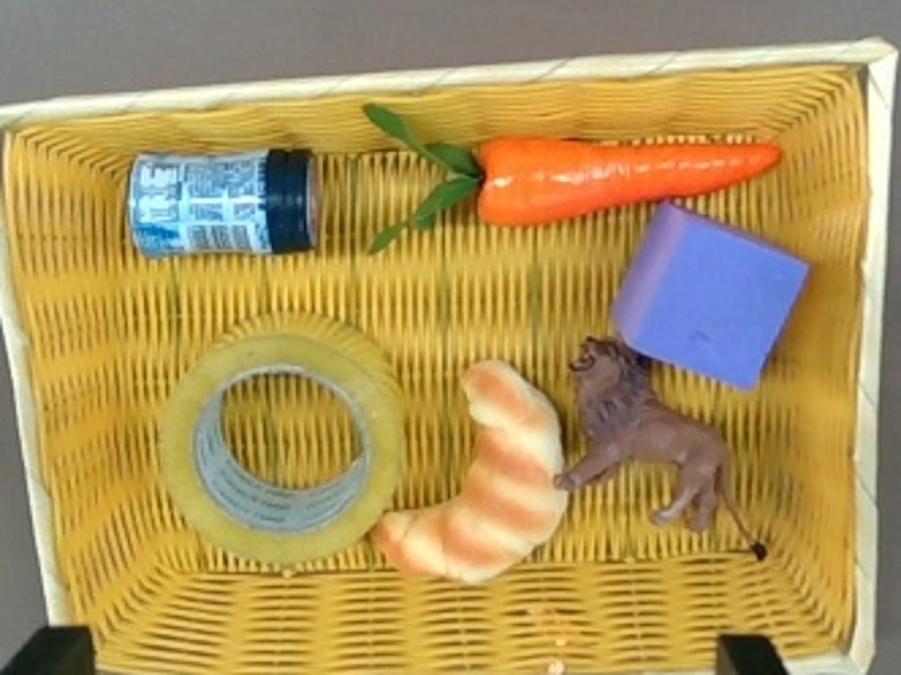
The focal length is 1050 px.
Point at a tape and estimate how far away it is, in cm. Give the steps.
Pixel: (264, 521)
Endpoints: (161, 440), (403, 440)
Apparent size = 403 - 161 = 242 px
Physical size: about 11.1 cm
Distance = focal length * physical size / apparent size = 1050 * 11.1 / 242 = 48.2 cm
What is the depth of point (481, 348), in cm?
52.7
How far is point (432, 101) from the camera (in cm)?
45.1
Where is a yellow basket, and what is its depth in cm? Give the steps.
Pixel: (620, 608)
Endpoints: (20, 419), (878, 355)
Apparent size = sqrt((878 - 20)^2 + (419 - 355)^2) = 860 px
Physical size: about 38.4 cm
Distance = focal length * physical size / apparent size = 1050 * 38.4 / 860 = 46.9 cm
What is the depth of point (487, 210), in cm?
48.0
